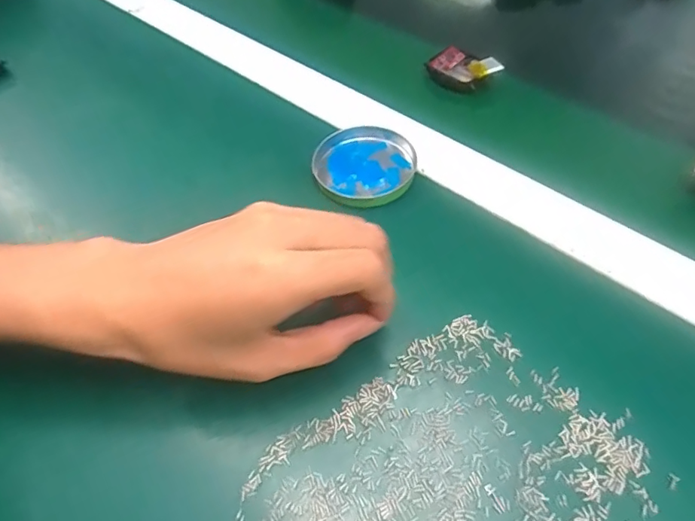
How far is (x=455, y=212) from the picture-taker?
321mm

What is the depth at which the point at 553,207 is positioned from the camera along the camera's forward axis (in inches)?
12.56

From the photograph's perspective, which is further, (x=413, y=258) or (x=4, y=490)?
(x=413, y=258)

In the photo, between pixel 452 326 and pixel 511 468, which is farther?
pixel 452 326

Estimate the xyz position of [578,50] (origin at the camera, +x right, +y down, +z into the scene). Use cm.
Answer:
(33.0, -30.1, 74.5)

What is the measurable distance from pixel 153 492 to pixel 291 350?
0.312ft

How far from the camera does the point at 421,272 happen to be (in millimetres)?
298

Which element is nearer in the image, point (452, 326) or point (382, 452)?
point (382, 452)

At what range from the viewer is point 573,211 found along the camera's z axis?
1.033 feet

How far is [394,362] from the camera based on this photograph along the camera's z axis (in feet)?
0.863

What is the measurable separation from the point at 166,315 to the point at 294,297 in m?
0.053

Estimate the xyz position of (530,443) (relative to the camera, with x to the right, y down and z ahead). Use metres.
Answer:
(0.083, 0.083, 0.237)

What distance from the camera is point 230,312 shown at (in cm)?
20.4

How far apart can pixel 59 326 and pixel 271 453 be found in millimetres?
108

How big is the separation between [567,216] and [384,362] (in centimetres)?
14.6

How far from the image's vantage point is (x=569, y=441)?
0.774ft

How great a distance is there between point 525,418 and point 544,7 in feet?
2.191

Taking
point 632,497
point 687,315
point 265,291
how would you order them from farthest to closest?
point 687,315 > point 632,497 > point 265,291

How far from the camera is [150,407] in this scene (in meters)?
0.258

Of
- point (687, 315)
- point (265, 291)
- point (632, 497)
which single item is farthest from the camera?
point (687, 315)

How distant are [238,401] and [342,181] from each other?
15.4 cm

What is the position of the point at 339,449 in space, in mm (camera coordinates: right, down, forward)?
(-3, 87, 240)

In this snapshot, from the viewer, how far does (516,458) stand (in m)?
0.233
